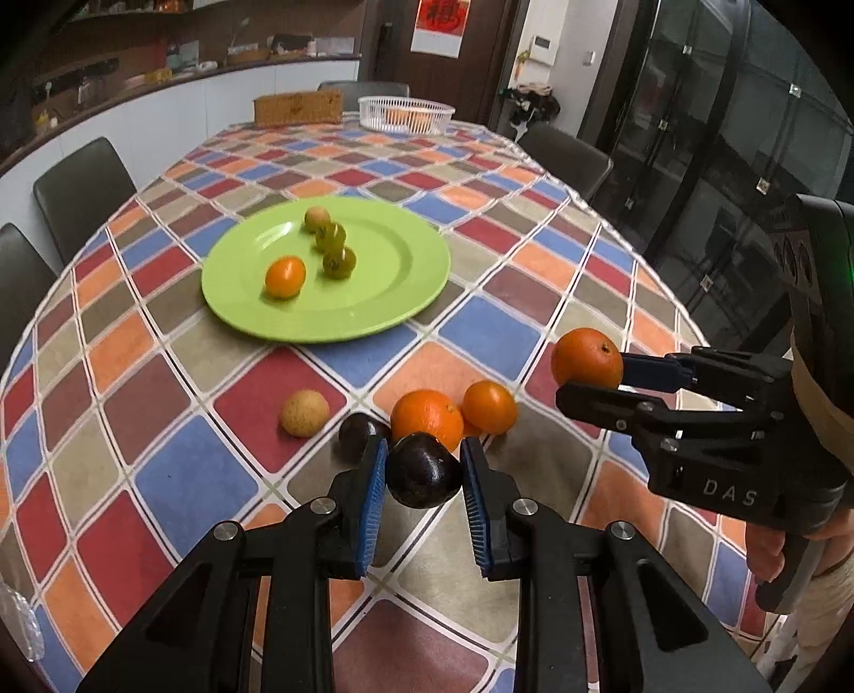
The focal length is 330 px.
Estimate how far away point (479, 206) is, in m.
0.415
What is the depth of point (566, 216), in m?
0.464
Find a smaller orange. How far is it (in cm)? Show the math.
Position in the image: (489, 406)
Edges: (466, 390), (513, 423)
Apparent size = √((513 − 466)² + (423 − 390)²) = 57 px
True size ≈ 3.4 cm
Depth = focal length × true size ÷ apparent size = 330 × 3.4 ÷ 57 = 19.7 cm
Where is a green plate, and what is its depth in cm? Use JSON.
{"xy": [385, 304], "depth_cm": 23.7}
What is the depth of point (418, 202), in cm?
39.1
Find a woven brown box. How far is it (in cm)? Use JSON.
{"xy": [298, 107], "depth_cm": 63.8}
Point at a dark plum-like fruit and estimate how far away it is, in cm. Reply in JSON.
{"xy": [424, 469], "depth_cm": 10.8}
